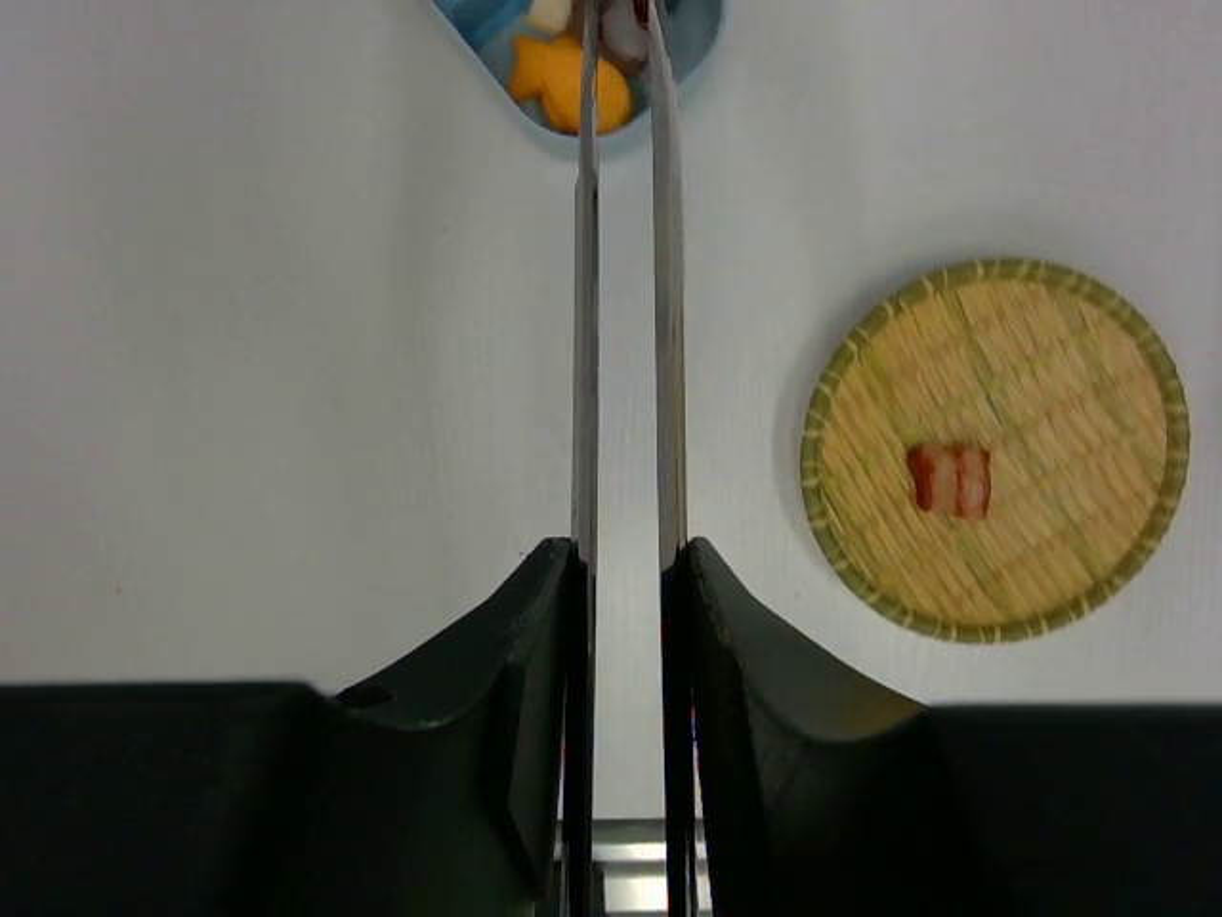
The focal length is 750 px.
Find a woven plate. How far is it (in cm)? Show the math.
Location: (1024, 362)
Edges: (994, 260), (994, 640)
Apparent size = 640 - 260 = 380 px
Real size ≈ 17.6 cm
Distance = focal length * real size / apparent size = 750 * 17.6 / 380 = 34.7 cm
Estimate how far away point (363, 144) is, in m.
0.347
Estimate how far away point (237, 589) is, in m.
0.377
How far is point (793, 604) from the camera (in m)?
0.374
